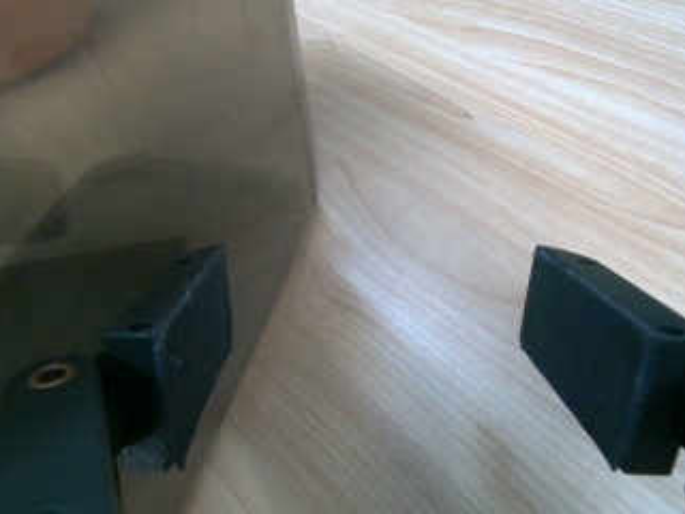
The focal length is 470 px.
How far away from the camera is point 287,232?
0.581 feet

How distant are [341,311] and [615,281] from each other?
0.298ft

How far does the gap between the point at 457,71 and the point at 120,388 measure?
0.705 ft

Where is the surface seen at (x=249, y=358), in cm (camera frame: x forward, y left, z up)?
(15.3, 3.1, -3.4)

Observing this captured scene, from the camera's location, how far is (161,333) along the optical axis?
0.068 meters

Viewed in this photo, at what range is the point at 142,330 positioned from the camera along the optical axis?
2.72 inches

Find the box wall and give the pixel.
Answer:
(93, 161)

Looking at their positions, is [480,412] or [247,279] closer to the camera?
[480,412]

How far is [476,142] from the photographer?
19.9 centimetres

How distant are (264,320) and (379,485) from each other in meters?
0.065

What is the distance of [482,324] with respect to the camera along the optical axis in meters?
0.150

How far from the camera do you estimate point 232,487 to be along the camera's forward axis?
130mm

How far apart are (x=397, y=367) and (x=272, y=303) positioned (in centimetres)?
4.9

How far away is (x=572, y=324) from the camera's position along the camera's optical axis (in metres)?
0.088

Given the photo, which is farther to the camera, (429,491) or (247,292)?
(247,292)

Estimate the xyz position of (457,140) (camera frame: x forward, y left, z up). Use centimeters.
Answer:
(20.1, -4.9, 5.0)

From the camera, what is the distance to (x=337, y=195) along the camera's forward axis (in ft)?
0.627

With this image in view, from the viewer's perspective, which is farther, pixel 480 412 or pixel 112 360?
pixel 480 412
